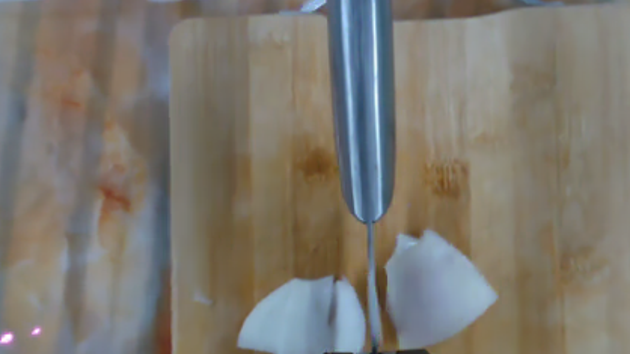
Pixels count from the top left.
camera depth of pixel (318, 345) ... 300 millimetres.
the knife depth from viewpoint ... 160 millimetres.
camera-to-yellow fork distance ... No yellow fork in this image.
